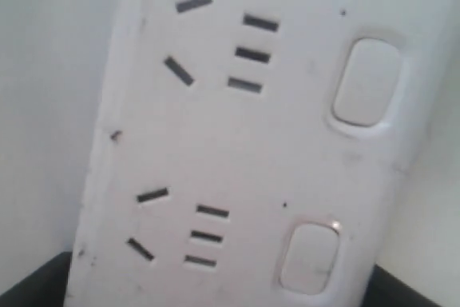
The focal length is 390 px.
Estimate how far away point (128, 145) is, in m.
0.078
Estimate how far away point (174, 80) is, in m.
0.075
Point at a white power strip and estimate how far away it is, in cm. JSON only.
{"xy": [262, 123], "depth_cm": 7.6}
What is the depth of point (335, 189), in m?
0.079
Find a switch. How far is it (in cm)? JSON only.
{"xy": [310, 259], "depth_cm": 8.2}
